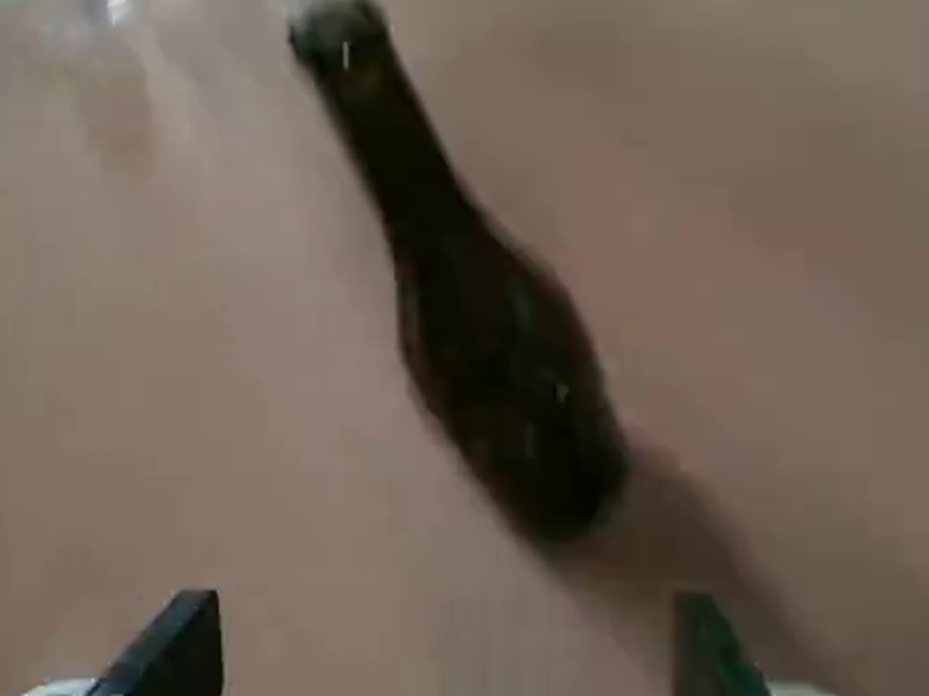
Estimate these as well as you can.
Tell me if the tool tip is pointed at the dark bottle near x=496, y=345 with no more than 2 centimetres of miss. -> no
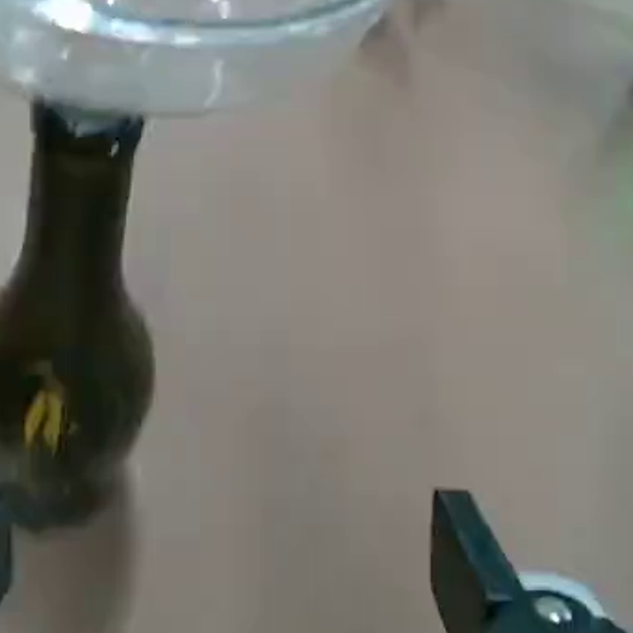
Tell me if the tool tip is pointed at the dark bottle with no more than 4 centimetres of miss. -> no
